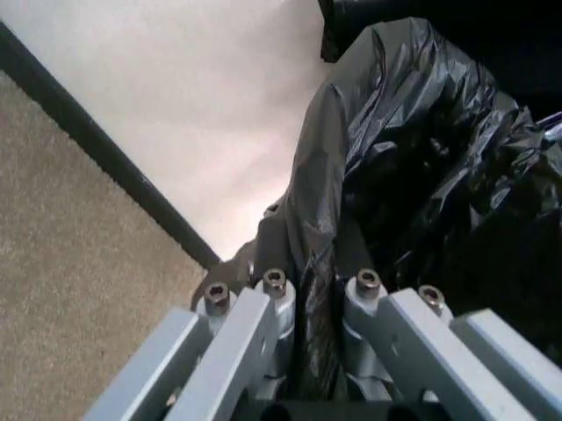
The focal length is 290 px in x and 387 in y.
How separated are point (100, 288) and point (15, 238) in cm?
12.1

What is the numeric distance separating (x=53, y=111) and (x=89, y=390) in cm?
30.6

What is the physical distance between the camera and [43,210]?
0.389 m

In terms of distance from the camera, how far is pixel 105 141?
1.420ft

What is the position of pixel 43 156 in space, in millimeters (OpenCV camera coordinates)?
(-333, -61, 394)

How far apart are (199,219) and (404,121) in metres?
0.473

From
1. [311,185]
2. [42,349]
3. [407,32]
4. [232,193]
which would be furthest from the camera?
[232,193]

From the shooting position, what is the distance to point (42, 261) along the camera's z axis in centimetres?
38.1

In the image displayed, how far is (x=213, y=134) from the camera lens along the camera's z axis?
1.367 ft

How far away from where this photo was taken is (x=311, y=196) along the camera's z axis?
10.2 centimetres

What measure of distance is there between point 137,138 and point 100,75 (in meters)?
0.084

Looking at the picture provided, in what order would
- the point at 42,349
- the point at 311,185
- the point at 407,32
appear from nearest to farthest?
the point at 311,185 < the point at 407,32 < the point at 42,349

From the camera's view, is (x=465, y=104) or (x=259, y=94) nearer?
(x=465, y=104)

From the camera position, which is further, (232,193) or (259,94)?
(232,193)

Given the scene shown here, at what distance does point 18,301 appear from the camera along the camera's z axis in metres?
0.351

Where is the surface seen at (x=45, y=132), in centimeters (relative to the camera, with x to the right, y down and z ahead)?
(-33.4, -8.8, 39.8)

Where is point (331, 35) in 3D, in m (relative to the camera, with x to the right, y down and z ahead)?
(0.056, -0.143, 0.300)

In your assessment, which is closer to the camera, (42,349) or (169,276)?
(42,349)

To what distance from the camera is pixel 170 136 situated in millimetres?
424

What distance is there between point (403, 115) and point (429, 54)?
0.026 meters

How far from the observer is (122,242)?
0.488 meters

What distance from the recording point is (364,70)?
0.426 feet

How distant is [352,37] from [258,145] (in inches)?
7.23
